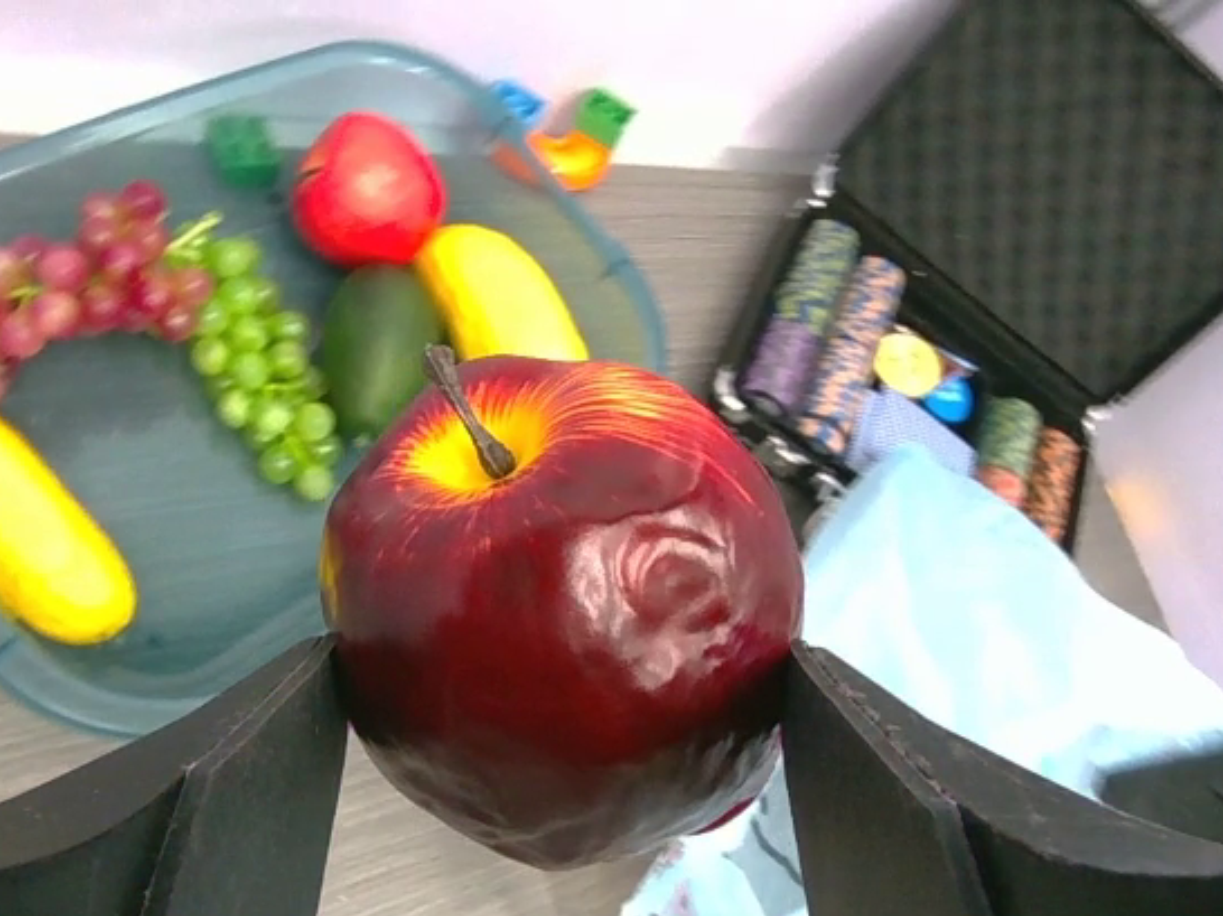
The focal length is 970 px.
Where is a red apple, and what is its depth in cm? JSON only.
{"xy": [558, 558], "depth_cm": 11.9}
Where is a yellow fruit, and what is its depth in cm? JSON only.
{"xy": [32, 538], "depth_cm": 39.1}
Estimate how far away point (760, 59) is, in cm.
65.5
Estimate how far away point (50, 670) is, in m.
0.345
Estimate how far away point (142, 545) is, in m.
0.453
